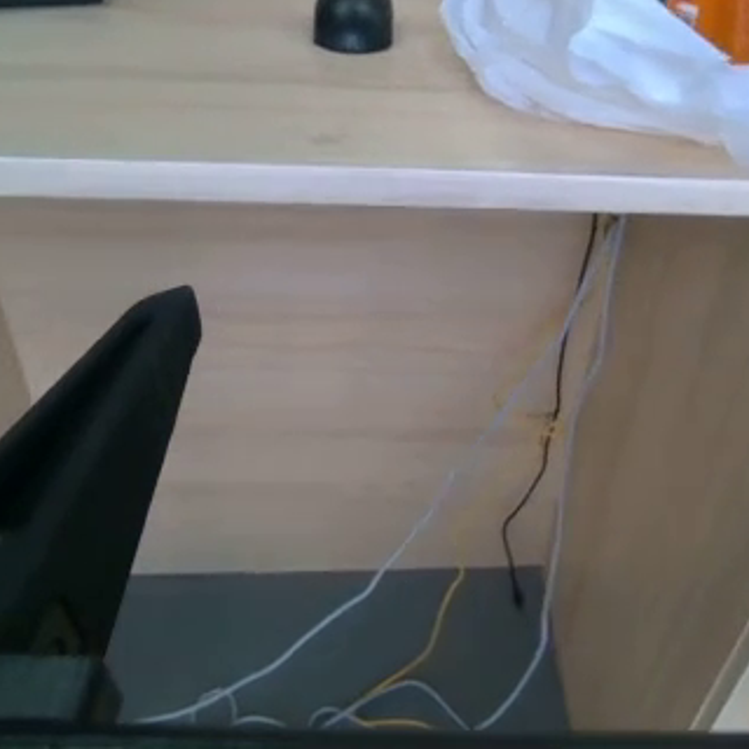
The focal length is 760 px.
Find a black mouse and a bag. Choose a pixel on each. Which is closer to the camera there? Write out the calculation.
Black mouse: pixel (356, 12), depth ≈ 47.1 cm
Bag: pixel (574, 47), depth ≈ 32.0 cm
Comparison: 32.0 < 47.1
Answer: bag
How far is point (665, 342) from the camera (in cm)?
77.1
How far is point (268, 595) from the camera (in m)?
1.22
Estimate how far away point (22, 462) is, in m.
0.09
